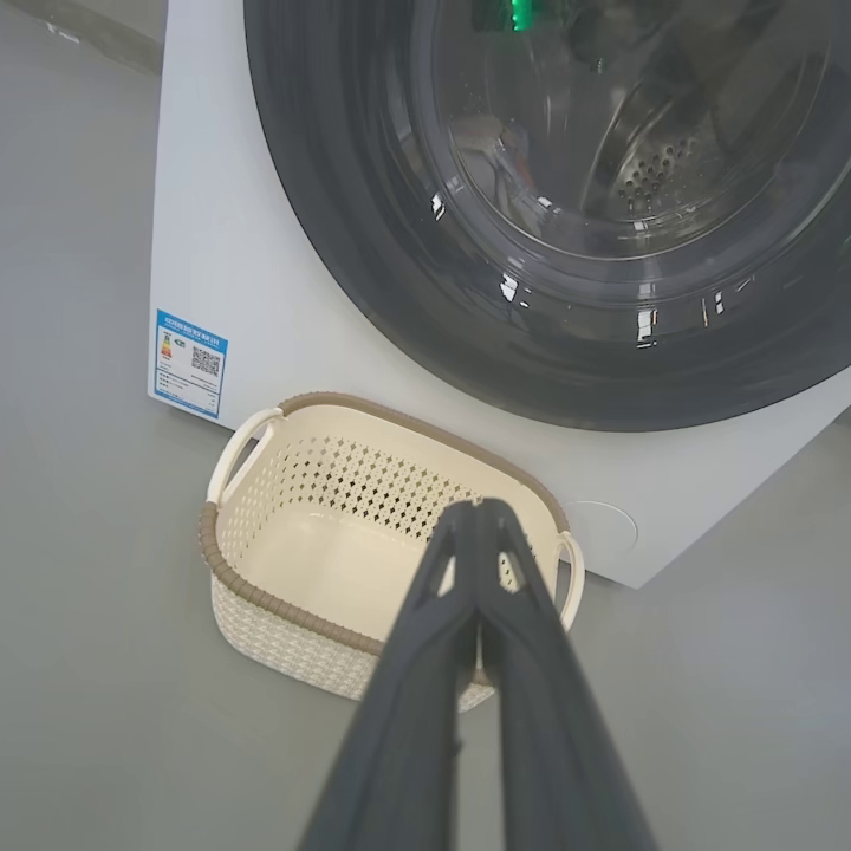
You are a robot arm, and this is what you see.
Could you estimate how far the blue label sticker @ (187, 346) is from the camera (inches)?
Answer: about 19.8 inches
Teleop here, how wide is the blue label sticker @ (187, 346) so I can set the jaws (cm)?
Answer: about 6.5 centimeters
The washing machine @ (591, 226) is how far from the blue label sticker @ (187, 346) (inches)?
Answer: about 14.0 inches
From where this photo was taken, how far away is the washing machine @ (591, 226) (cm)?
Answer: about 42.6 centimeters
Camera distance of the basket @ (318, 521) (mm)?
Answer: about 556 millimeters
